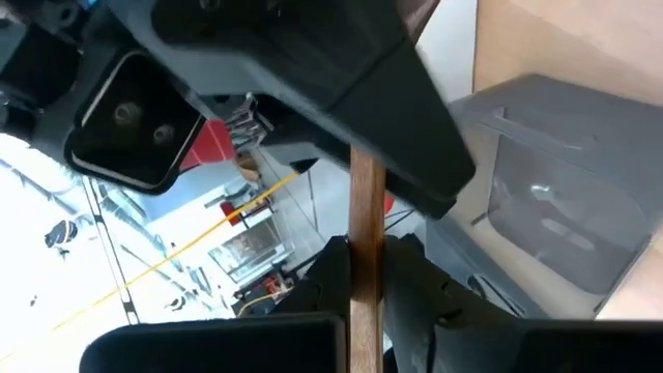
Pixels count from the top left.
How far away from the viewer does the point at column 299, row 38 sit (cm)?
Roughly 7.7 centimetres
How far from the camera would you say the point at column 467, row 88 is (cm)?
Roughly 28.9 centimetres
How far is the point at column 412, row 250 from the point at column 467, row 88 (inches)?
Roughly 9.4 inches
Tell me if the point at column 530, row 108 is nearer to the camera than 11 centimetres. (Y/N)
N
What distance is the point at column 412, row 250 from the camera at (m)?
Roughly 0.094 metres
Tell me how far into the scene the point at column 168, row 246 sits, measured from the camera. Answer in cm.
Roughly 413.1 centimetres
